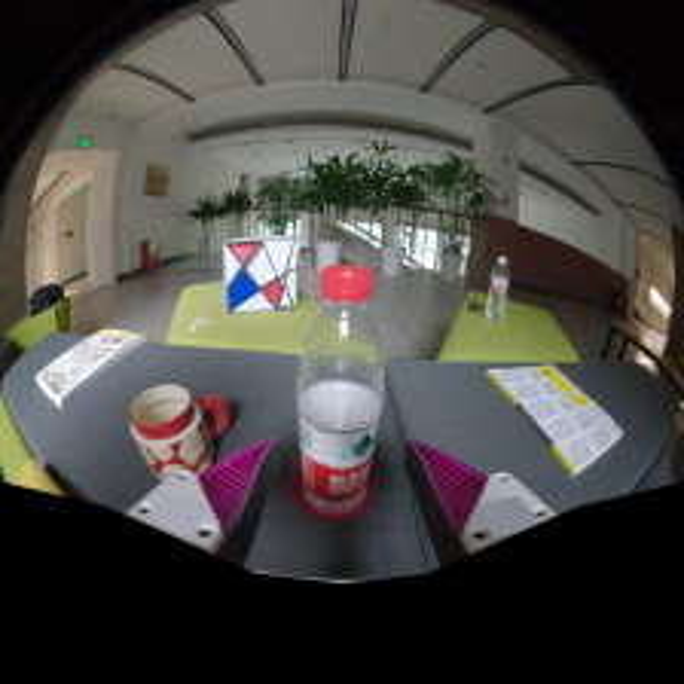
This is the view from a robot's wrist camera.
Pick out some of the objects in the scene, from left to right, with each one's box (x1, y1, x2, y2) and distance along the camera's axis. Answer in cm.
1. red and white mug: [128, 385, 232, 479], 21.4 cm
2. red fire extinguisher box: [140, 238, 159, 272], 371.7 cm
3. framed picture: [144, 165, 171, 195], 346.6 cm
4. lime green stool: [168, 281, 318, 354], 70.2 cm
5. green potted plant: [186, 192, 220, 256], 491.2 cm
6. green potted plant: [220, 189, 253, 238], 498.3 cm
7. green potted plant: [253, 174, 299, 235], 515.6 cm
8. red round coaster: [293, 470, 376, 522], 23.5 cm
9. clear plastic water bottle: [296, 266, 385, 519], 16.4 cm
10. green potted plant: [302, 156, 360, 269], 296.4 cm
11. green potted plant: [360, 140, 418, 278], 310.8 cm
12. green potted plant: [424, 153, 495, 281], 306.9 cm
13. lime green stool: [437, 293, 580, 363], 77.1 cm
14. clear plastic water bottle: [486, 256, 510, 324], 79.5 cm

